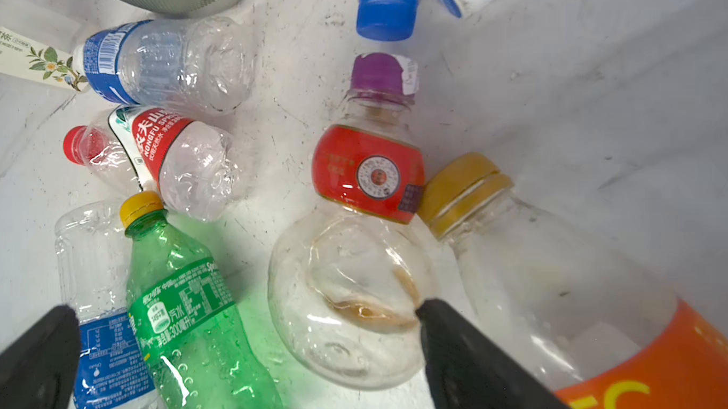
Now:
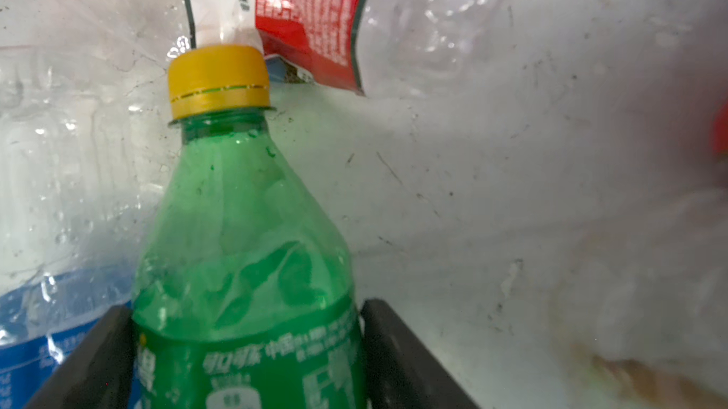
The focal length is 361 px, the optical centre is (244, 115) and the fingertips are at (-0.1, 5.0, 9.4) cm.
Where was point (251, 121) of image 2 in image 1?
[157, 216]
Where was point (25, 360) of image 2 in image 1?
[104, 325]
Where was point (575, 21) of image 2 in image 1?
[297, 137]
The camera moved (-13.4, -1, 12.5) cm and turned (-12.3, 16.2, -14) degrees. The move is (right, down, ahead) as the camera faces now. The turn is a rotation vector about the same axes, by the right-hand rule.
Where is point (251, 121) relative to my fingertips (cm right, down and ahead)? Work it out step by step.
Same point in image 1: (157, 216)
Lens distortion: small
Without the rotation = (157, 216) rotated by (12.3, -16.2, 14) degrees = (28, 104)
Parallax in x = 28 − 251 = -223 px
Pixels from centre = 28 − 244 = -216 px
Depth = (focal length × move right − pixels from centre × move ahead) ÷ parallax = (361 × (-13.4) − (-216) × 12.5) ÷ (-223) = (-4837.4 − (-2700)) ÷ (-223) = -2137.4 ÷ (-223) = 9.6 cm
Right of the camera = (x − centre x) × depth ÷ focal length = (251 − 244) × 9.6 ÷ 361 = 0.2 cm
Down from the camera = (y − centre y) × depth ÷ focal length = (121 − 115) × 9.6 ÷ 361 = 0.2 cm
Offset = (right, down, depth) − fingertips = (0.2, 0.2, 9.6) − (-0.1, 5.0, 9.4) = (0.3, -4.8, 0.2) cm
Between the fingers? no
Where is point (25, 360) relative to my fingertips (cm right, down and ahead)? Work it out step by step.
Same point in image 1: (104, 325)
Lens distortion: small, but non-square pixels can throw off triangulation
Depth by eye ≈ 9.0 cm
Right of the camera ≈ -5.5 cm
Down from the camera ≈ 5.7 cm
Offset = (right, down, depth) − fingertips = (-5.5, 5.7, 9.0) − (-0.1, 5.0, 9.4) = (-5.4, 0.7, -0.4) cm
Between the fingers? no
